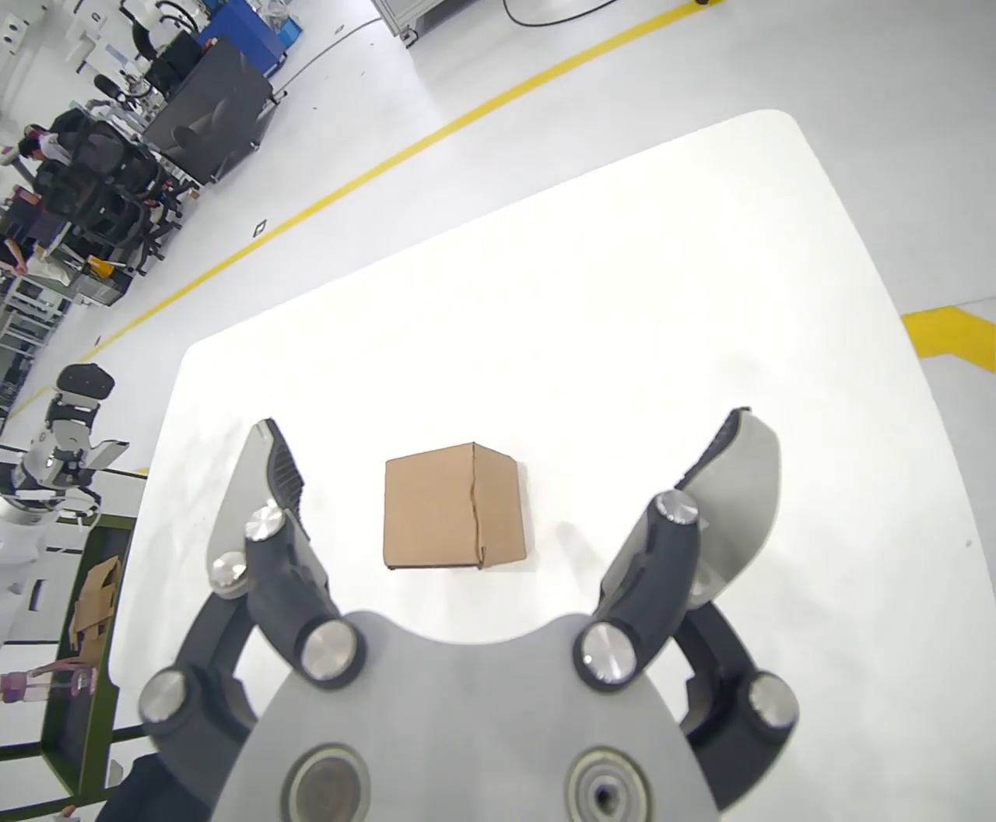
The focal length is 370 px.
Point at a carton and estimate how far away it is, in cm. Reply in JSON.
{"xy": [451, 514], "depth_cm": 26.0}
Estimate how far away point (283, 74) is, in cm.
323.6
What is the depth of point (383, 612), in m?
0.350
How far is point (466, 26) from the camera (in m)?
2.166
